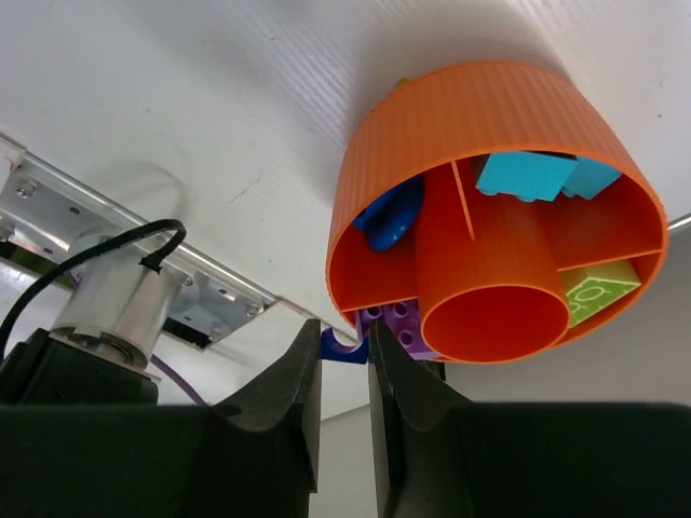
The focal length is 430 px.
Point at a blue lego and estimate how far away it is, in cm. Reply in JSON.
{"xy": [529, 175], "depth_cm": 15.5}
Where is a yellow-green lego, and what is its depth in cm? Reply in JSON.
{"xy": [596, 286], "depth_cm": 19.6}
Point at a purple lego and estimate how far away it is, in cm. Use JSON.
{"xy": [402, 315], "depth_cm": 22.0}
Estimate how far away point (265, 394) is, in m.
0.080
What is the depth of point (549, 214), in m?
0.205
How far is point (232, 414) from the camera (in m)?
0.063
